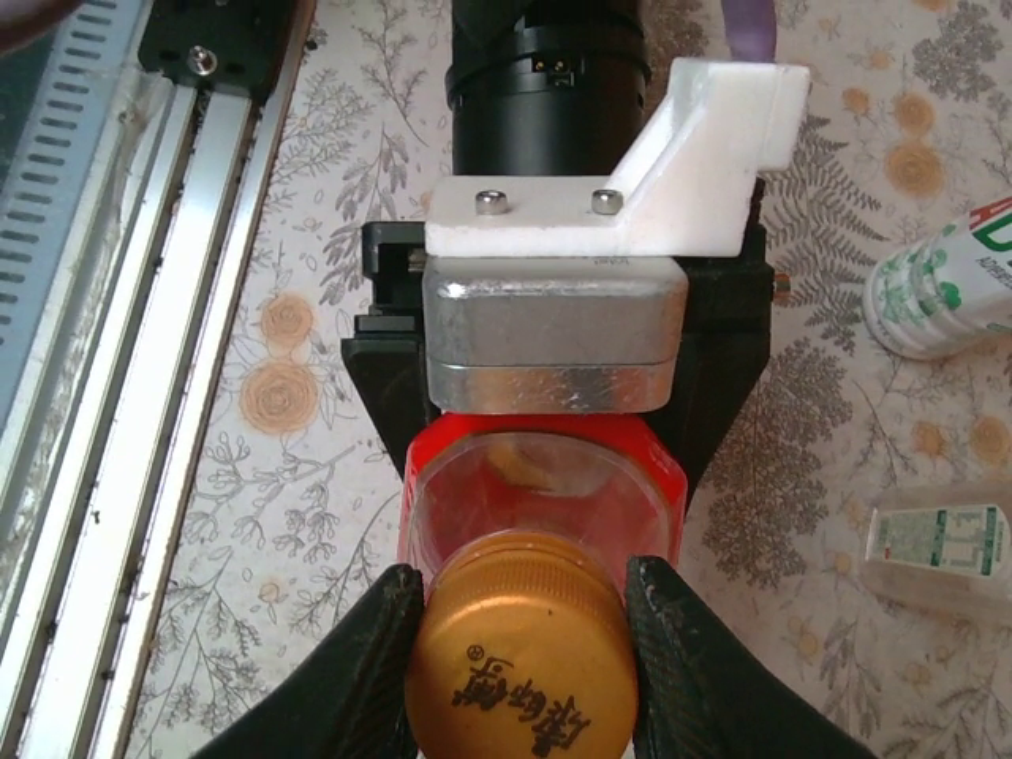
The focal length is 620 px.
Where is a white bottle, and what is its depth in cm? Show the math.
Pixel: (940, 293)
Edge pixels: (930, 238), (971, 343)
Apparent size = sqrt((971 - 930)**2 + (343 - 238)**2) = 113 px
Real size ~ 5.9 cm
Depth = focal length * real size / apparent size = 620 * 5.9 / 113 = 32.4 cm
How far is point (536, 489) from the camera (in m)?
0.115
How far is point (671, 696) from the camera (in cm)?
6.8
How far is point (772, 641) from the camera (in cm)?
31.9
